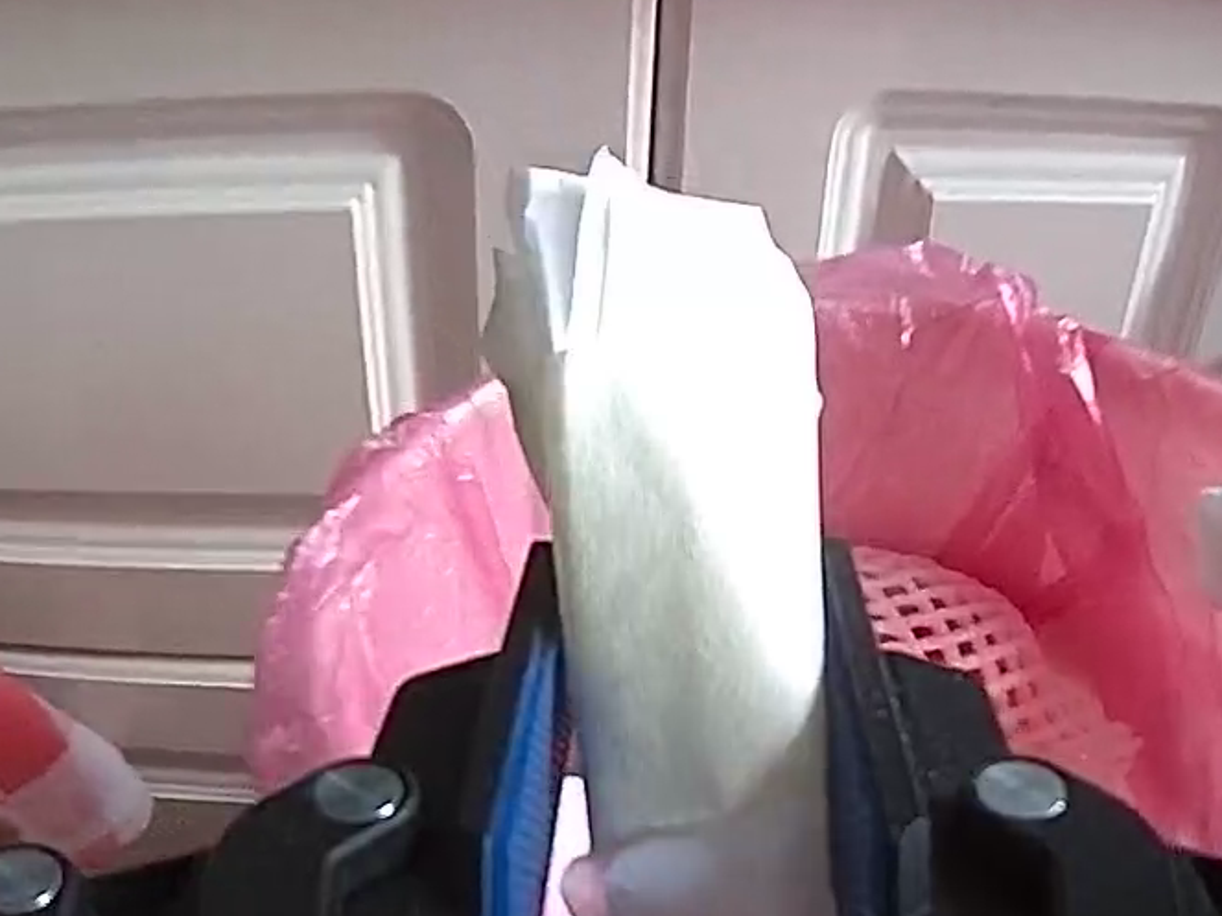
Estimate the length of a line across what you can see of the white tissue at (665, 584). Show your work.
True span: about 2.6 cm
Opposite edges: (560, 600), (819, 561)
Span in the image = sqrt((819 - 560)^2 + (600 - 561)^2) = 262 px
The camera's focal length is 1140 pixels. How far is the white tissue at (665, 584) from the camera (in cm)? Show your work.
Distance from the camera = focal length * true span / span in the image = 1140 * 2.6 / 262 = 11.3 cm
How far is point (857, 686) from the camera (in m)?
0.095
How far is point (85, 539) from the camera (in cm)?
42.4
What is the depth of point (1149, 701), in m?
0.280
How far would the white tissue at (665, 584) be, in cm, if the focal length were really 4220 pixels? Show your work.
Distance from the camera = focal length * true span / span in the image = 4220 * 2.6 / 262 = 41.9 cm
